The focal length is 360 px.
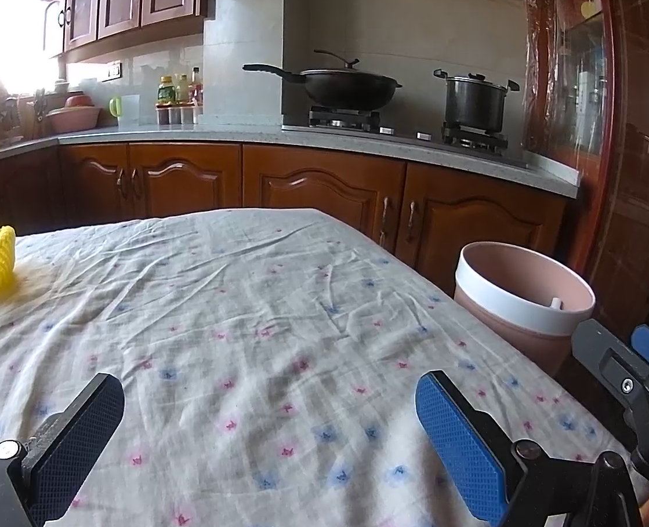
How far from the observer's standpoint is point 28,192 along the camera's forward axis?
1.056 metres

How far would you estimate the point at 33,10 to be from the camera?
3.809 feet

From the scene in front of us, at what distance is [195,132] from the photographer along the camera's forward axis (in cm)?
97.3

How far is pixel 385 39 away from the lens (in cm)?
120.9

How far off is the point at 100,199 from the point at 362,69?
3.812 feet

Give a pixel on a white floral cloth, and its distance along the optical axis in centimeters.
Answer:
(236, 333), 28.6 centimeters

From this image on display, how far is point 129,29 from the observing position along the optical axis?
1142mm

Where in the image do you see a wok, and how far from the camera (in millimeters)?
(344, 86), 1011 millimeters

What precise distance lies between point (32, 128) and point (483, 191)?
195.3 centimetres

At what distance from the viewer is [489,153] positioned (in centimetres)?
94.5

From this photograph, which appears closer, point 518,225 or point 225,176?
point 518,225

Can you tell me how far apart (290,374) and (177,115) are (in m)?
1.436

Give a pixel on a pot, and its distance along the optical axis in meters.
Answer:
(474, 100), 0.956 meters

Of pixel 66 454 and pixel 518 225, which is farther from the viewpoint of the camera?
pixel 518 225

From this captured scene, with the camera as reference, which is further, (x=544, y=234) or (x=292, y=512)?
(x=544, y=234)

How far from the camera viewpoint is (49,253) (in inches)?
15.08

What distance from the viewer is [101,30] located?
1.167m

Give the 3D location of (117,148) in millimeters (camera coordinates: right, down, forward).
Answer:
(-727, -424, 1081)

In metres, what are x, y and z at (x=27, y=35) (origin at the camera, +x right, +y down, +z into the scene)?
(-1.641, -1.382, 1.208)

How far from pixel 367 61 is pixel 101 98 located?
1.491 metres
